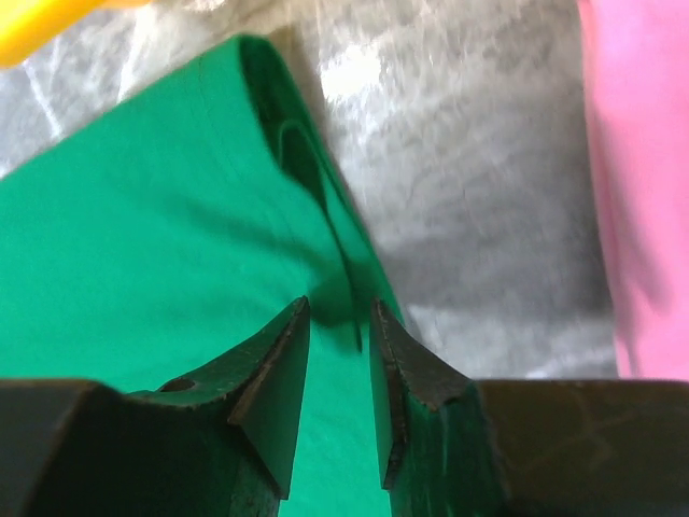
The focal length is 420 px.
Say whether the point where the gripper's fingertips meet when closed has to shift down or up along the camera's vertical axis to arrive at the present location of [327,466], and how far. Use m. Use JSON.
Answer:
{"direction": "down", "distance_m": 0.087}

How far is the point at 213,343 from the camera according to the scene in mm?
189

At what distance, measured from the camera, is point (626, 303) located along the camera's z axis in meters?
0.115

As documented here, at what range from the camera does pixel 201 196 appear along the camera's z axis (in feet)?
0.488

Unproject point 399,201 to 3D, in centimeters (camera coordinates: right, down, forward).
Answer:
(1.5, -1.8, 13.6)

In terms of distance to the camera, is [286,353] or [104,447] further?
[286,353]

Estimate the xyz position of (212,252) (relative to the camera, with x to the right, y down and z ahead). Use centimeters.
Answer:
(-5.5, -0.2, 16.4)

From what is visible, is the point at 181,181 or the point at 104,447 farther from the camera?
the point at 181,181

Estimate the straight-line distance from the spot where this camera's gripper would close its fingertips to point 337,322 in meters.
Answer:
0.019

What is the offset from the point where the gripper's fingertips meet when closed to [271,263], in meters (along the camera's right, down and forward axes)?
(-0.026, -0.016, 0.012)

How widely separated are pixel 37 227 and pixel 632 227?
21.2 centimetres

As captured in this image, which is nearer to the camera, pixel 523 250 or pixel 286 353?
pixel 286 353

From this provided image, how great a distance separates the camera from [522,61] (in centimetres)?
10.8

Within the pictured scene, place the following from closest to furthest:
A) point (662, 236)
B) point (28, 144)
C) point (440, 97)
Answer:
point (662, 236), point (440, 97), point (28, 144)

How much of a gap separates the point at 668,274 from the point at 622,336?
0.031 metres

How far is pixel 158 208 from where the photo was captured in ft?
0.513

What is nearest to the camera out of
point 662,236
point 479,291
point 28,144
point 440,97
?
point 662,236

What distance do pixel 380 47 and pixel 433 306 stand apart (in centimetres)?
8.5

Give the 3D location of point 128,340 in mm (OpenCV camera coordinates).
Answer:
(-107, 40, 201)

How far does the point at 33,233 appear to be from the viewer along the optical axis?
0.177 meters

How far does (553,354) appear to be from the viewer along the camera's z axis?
143 millimetres

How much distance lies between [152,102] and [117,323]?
0.114m

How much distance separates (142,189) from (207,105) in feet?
0.153

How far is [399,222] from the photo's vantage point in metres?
0.140

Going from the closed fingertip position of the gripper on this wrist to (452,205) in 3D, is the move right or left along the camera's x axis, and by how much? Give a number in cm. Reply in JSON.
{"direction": "right", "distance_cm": 3.6}

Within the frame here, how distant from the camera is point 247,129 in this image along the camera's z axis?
127 mm

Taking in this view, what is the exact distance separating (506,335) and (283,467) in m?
0.086
